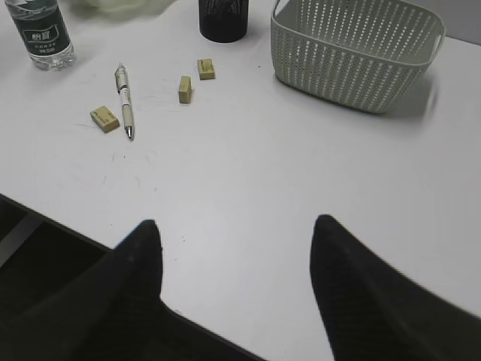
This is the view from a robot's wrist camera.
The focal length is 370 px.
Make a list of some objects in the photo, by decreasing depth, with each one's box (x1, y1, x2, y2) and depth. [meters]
1. black cup: [198, 0, 249, 43], 0.558 m
2. small wooden block: [198, 59, 216, 80], 0.523 m
3. white pen: [115, 63, 135, 141], 0.510 m
4. small wooden block: [179, 76, 192, 104], 0.477 m
5. clear plastic bottle: [5, 0, 76, 71], 0.467 m
6. small wooden block: [90, 106, 119, 133], 0.449 m
7. gray plastic basket: [271, 0, 446, 113], 0.420 m

